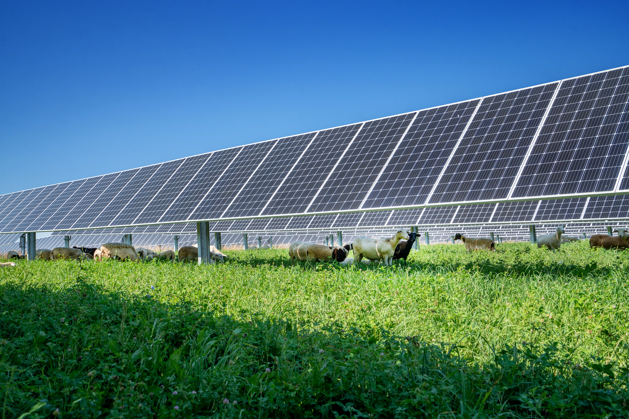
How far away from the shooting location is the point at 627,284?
8.18 meters

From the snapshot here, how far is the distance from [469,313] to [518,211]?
22.2 metres

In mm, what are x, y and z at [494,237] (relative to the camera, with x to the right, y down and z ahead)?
(18799, 2898, 43000)

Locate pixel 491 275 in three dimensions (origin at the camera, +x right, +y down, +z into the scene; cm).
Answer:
(459, 171, 1067)

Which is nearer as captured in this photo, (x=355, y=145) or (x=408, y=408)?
(x=408, y=408)

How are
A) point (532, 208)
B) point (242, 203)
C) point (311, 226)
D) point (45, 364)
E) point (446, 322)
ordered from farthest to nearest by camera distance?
point (311, 226) > point (532, 208) > point (242, 203) > point (446, 322) > point (45, 364)

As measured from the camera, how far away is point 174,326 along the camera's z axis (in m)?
5.90

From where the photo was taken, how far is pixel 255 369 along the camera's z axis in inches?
192

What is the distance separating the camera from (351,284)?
30.1 ft

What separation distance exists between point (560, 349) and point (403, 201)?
709 cm

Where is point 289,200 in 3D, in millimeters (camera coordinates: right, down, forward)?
(-849, -301, 13766)

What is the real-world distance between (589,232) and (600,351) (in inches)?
1679

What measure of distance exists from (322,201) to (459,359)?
8.70m

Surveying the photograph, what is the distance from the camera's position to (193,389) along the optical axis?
161 inches

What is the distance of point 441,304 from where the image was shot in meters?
7.32

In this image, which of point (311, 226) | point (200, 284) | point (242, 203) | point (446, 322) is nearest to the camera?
point (446, 322)

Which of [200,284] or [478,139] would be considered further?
[478,139]

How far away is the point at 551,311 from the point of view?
6.55 meters

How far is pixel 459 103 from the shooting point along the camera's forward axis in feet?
48.2

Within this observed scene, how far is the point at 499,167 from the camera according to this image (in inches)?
434

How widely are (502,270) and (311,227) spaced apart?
75.1 feet

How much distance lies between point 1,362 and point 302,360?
3.05 meters

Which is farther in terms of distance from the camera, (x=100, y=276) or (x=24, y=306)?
(x=100, y=276)
